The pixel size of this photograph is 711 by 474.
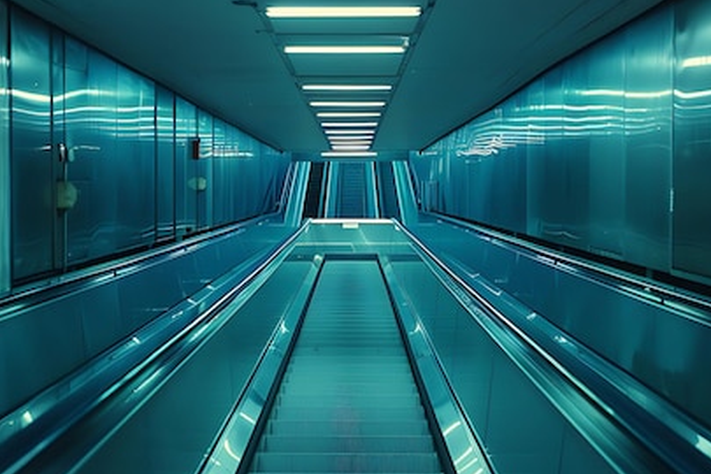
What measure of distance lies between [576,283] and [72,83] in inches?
192

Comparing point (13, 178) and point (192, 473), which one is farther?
point (13, 178)

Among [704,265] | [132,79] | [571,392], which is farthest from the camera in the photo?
[132,79]

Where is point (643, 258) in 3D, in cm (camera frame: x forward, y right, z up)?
(669, 241, -18)

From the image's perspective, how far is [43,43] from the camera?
263 inches

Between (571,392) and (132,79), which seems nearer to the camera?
(571,392)

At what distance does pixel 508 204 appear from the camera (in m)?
12.7

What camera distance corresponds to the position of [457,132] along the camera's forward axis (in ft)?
60.8

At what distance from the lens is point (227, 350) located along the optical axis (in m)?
6.12

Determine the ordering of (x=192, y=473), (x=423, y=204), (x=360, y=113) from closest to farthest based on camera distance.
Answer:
1. (x=192, y=473)
2. (x=360, y=113)
3. (x=423, y=204)

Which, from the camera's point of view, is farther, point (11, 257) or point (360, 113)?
point (360, 113)

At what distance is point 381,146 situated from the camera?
23.8 m

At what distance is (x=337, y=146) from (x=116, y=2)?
731 inches

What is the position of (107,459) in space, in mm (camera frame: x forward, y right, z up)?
(3066, -930, -833)

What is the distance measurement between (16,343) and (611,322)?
3845mm

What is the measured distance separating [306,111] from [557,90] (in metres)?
5.56

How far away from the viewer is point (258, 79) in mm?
9947

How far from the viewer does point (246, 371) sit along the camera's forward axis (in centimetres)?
714

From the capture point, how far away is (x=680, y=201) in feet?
19.3

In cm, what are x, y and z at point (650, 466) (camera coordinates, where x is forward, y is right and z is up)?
(247, 90, -70)

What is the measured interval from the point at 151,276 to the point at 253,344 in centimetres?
118

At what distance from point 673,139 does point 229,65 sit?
488cm

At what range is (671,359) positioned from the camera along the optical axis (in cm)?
450
